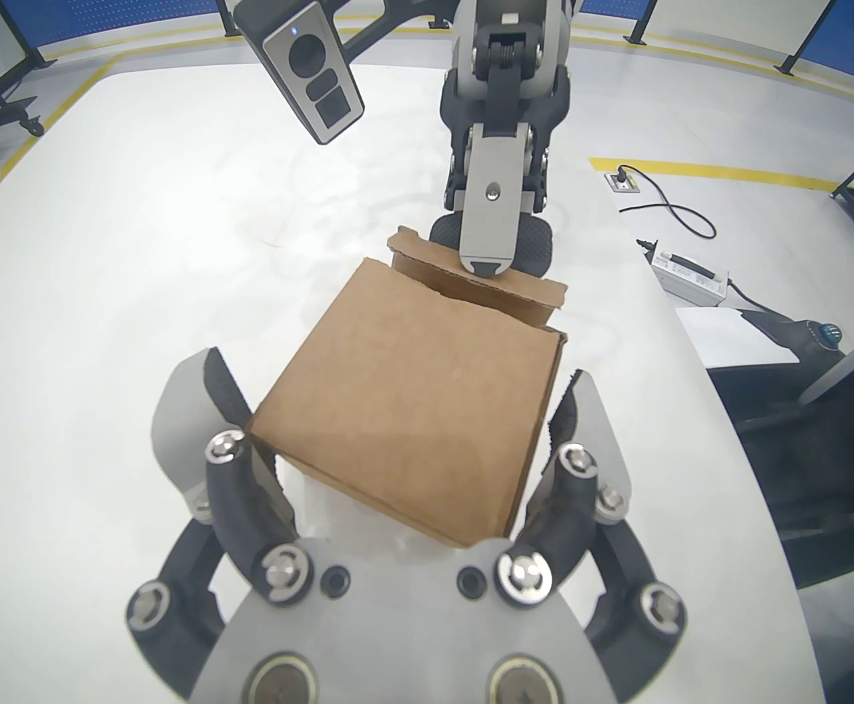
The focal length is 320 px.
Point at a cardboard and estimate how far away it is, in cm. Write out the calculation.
Pixel: (413, 399)
Edge pixels: (305, 342), (540, 427)
Size in pixels = sqrt((540 - 305)^2 + (427 - 342)^2) = 250 px
True size: about 8.2 cm
Depth = focal length * true size / size in pixels = 320 * 8.2 / 250 = 10.5 cm
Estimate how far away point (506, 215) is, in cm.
11.5
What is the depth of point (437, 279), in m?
0.14
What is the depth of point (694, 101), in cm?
174.2
